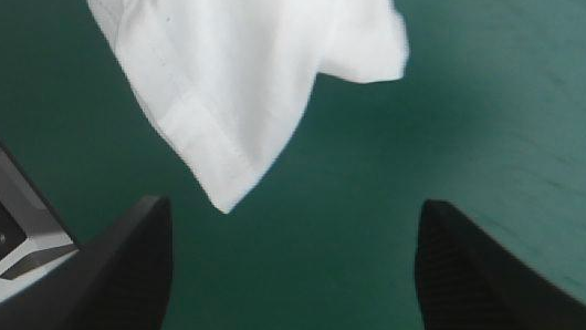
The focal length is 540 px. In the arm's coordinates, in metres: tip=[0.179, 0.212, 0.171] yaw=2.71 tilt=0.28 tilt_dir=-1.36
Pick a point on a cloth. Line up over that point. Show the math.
Cloth: at (225, 11)
Spot straight below the gripper: (331, 144)
Gap right in the picture ≈ -0.038 m
Gap up in the picture ≈ 0.050 m
Picture right, in the arm's axes = (cos(yaw), sin(yaw)) = (cos(2.71), sin(2.71)) = (-0.908, 0.418)
Picture up, in the arm's axes = (-sin(yaw), cos(yaw)) = (-0.418, -0.908)
Move = gap right × picture right + gap up × picture up = -0.038 × (-0.908, 0.418) + 0.050 × (-0.418, -0.908) = (0.014, -0.061) m
Goal = tip + move = (0.179, 0.212) + (0.014, -0.061) = (0.193, 0.151) m
Distance to move = √(0.014² + (-0.061)²) = 0.063 m
Lined up to begin with (within 0.02 m)? 0.063 ≥ 0.02, so no
